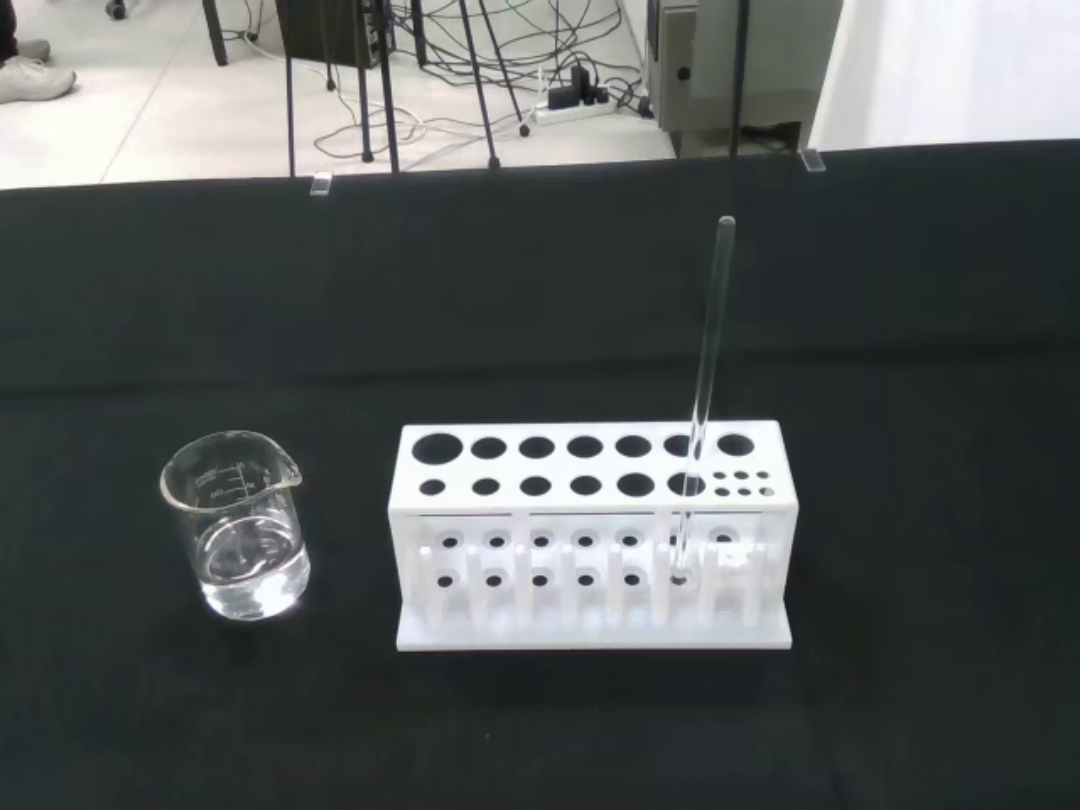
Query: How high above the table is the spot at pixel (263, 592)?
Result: 2.4 centimeters.
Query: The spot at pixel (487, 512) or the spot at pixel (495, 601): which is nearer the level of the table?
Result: The spot at pixel (495, 601).
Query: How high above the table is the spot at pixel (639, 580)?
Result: 2.5 centimeters.
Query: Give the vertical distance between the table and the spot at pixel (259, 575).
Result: 3.8 centimeters.
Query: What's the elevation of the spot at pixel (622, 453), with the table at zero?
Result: 7.0 centimeters.
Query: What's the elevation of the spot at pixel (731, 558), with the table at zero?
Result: 4.9 centimeters.
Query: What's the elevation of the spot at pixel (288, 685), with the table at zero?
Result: 0.0 centimeters.
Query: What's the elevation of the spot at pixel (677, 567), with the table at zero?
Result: 4.0 centimeters.
